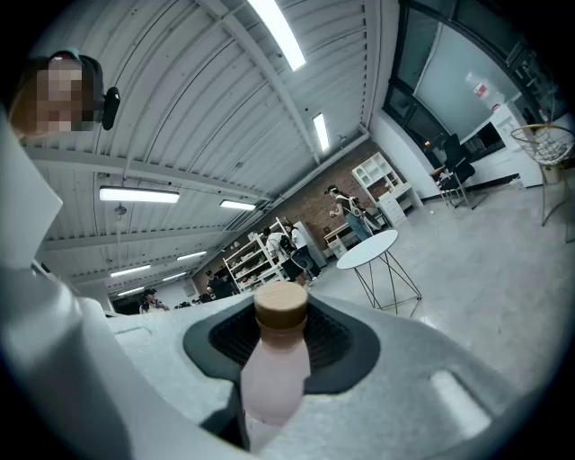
Give the 3D distance separating the table @ [368, 252] and the spot at pixel [170, 220]. (in feet)
Answer:
12.7 ft
Depth estimate for the table @ [368, 252], please. (in feet)
Answer:
2.8 ft
Give the depth of the spot at pixel [230, 217] relative to the camera. (in feet)
Answer:
15.1 ft
I'm trying to tell which is farther from the camera, the spot at pixel [267, 257] or the spot at pixel [230, 186].
Answer:
The spot at pixel [267, 257]
Which is closer to where the photo was taken from, the spot at pixel [235, 164] or the spot at pixel [390, 198]?
Answer:
The spot at pixel [235, 164]
Taking depth into account, what's the distance between the spot at pixel [235, 164] and the spot at pixel [230, 186]? (in feet)
Answer:
1.9 ft
